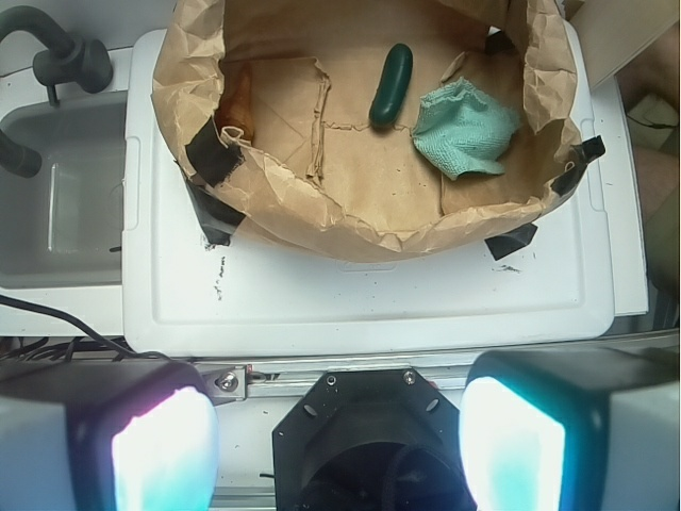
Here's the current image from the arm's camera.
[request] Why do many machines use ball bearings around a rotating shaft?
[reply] They reduce friction while supporting the shaft as it turns.
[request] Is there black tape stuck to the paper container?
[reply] Yes, in several places
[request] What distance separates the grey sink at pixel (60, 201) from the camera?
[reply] 12.9 in
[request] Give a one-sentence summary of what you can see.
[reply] An open brown paper container holding a dark green cucumber-like object, a teal cloth and an orange-brown item rests on a white plastic surface beside a toy-like sink, with gripper parts in the foreground.
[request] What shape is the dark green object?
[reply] Long cylinder with rounded ends
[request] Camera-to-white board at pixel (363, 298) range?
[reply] 11.2 in
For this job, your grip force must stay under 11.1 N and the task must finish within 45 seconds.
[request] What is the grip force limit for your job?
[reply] 11.1 N
